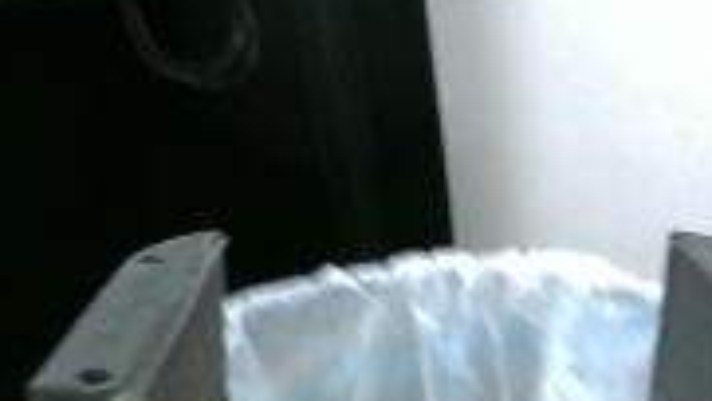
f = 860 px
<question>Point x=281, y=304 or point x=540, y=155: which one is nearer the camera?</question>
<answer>point x=281, y=304</answer>
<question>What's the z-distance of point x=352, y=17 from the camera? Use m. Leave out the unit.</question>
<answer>1.48</answer>
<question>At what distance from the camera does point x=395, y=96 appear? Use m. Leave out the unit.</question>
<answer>1.54</answer>
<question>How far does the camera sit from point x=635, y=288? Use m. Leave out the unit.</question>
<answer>0.31</answer>
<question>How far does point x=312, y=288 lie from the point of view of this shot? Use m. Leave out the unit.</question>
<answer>0.37</answer>
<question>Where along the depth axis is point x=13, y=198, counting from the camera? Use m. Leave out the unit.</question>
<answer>1.33</answer>
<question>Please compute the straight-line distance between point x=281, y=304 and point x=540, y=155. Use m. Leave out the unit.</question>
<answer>1.39</answer>
